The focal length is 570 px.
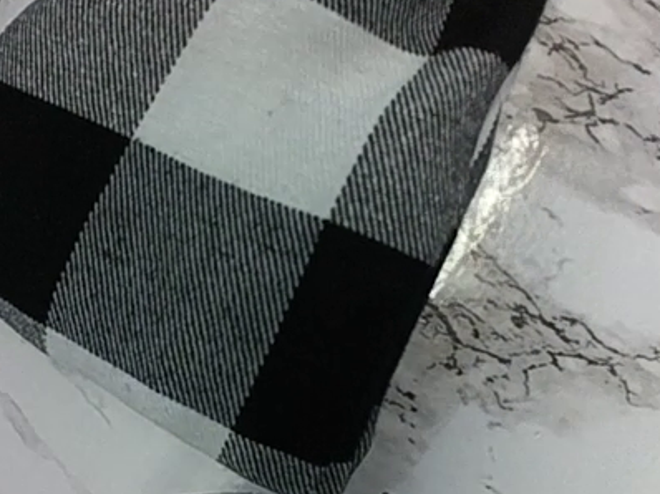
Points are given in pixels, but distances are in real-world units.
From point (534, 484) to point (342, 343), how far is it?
56mm

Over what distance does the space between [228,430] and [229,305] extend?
0.86 inches

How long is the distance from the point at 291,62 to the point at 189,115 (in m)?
0.020

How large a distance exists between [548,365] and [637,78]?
0.228ft

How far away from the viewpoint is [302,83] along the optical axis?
94 mm

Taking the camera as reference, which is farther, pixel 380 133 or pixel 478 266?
pixel 478 266

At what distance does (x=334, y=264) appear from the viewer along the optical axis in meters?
0.092

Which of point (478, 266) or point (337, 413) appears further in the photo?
point (478, 266)

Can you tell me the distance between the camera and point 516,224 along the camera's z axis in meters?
0.117

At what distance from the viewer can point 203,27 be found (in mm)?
95

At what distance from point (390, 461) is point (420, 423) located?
1.0 cm

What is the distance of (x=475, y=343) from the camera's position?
0.114 meters

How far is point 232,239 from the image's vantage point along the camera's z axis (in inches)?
3.68

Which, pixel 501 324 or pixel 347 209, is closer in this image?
pixel 347 209

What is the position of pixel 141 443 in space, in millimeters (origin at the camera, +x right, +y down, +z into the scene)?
(-42, 44, 118)

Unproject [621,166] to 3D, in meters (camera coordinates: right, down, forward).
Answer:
(0.065, -0.018, 0.116)

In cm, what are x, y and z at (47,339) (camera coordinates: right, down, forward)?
(-5.4, 1.7, 9.8)

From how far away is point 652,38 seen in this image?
0.392 feet

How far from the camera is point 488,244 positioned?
0.383 ft

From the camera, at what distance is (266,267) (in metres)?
0.093

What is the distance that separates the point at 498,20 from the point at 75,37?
8.0 centimetres
